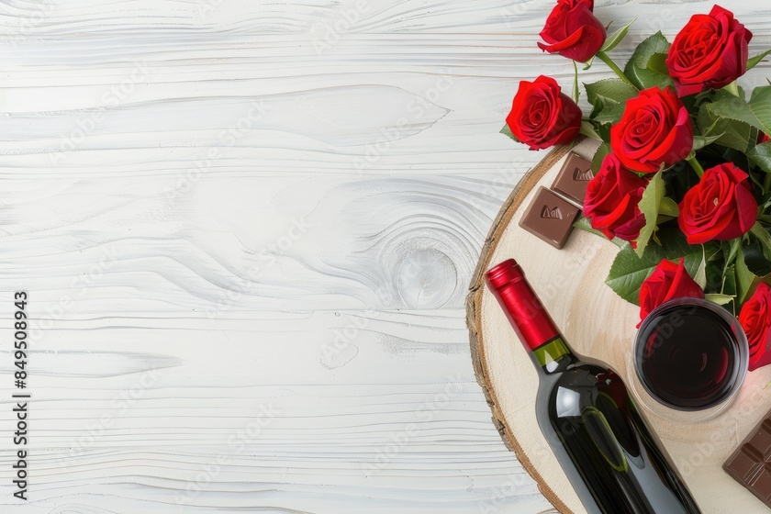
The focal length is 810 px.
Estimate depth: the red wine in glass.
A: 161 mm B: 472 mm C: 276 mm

B

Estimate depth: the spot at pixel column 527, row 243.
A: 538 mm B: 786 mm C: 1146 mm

A

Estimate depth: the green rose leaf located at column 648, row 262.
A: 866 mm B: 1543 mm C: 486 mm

C

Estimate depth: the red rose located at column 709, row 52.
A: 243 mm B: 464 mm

B

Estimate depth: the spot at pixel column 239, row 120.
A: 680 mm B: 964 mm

A

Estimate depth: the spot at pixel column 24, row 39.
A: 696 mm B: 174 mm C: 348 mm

A

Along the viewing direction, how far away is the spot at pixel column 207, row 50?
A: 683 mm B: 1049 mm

A

